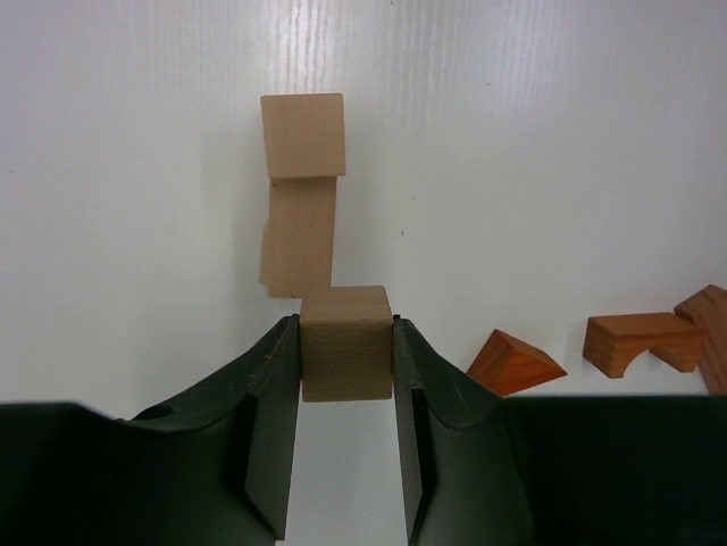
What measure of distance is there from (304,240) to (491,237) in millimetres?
118

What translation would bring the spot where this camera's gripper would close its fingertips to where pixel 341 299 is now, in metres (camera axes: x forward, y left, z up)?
(0.003, 0.002, 0.010)

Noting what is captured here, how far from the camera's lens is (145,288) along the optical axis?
9.74 inches

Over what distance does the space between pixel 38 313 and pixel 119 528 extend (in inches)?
9.84

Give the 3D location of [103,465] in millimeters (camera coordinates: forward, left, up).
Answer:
(45, 27, -20)

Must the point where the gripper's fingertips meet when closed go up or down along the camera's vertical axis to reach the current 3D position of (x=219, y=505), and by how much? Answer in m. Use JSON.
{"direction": "down", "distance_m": 0.018}

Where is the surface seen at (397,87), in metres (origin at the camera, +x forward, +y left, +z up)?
(0.231, -0.015, 0.097)

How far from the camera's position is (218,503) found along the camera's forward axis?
68mm

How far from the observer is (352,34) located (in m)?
0.221

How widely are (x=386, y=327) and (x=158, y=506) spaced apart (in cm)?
9.0

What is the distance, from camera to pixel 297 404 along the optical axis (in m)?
0.134

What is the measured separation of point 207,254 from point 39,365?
0.119 metres

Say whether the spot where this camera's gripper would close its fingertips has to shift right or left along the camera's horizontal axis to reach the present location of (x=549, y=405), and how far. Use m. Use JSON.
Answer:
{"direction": "right", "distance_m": 0.020}

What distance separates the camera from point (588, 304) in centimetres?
28.6

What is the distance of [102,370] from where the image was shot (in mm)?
259

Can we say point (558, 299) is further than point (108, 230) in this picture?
Yes

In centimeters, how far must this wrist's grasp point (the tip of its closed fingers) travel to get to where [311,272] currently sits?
6.7

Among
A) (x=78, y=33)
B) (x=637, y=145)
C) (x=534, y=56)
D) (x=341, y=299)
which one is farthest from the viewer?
(x=637, y=145)

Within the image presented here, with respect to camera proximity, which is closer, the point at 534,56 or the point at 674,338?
the point at 534,56

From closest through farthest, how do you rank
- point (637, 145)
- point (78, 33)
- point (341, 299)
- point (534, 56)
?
point (341, 299), point (78, 33), point (534, 56), point (637, 145)

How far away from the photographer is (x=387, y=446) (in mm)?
301

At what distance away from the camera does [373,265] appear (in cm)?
26.0

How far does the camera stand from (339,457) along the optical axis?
0.299 meters

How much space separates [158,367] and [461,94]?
0.762 feet

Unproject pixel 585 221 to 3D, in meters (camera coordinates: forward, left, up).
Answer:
(0.268, -0.132, 0.032)

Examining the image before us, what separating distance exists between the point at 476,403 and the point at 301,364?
0.249 ft

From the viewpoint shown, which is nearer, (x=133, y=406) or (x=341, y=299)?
(x=341, y=299)
